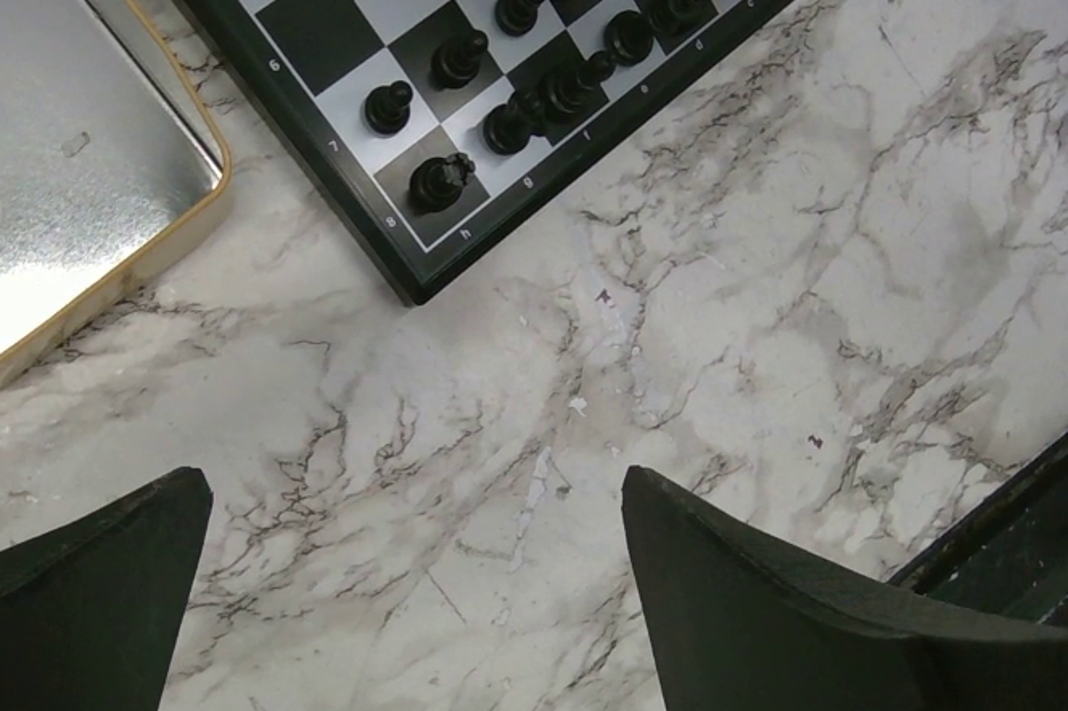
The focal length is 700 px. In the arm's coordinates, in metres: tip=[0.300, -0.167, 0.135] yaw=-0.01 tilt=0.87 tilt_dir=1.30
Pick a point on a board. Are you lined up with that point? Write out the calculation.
Board: at (314, 52)
Where the gripper would land if lowered straight down: (330, 432)
Offset right in the image ≈ -0.008 m
Offset up in the image ≈ 0.131 m
Image right, in the arm's axes = (cos(yaw), sin(yaw)) = (cos(-0.01), sin(-0.01)) = (1.000, -0.010)
Image up, in the arm's axes = (-sin(yaw), cos(yaw)) = (0.010, 1.000)
Move = offset right · image right + offset up · image up = -0.008 · (1.000, -0.010) + 0.131 · (0.010, 1.000) = (-0.007, 0.131) m
New position = tip + move = (0.300, -0.167) + (-0.007, 0.131) = (0.293, -0.036) m
Distance to move = √((-0.007)² + 0.131²) = 0.131 m
Lined up (within 0.02 m)? 0.131 ≥ 0.02, so no
